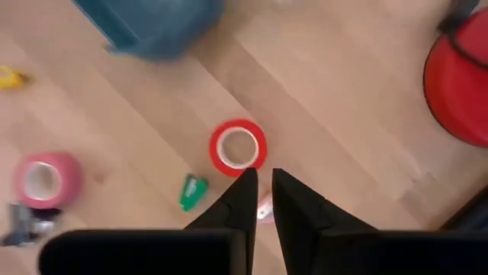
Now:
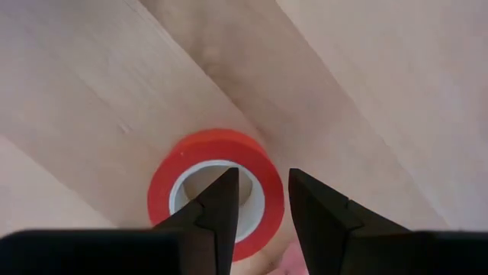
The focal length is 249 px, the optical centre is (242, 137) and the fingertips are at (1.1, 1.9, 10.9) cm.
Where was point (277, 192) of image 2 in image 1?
[265, 150]
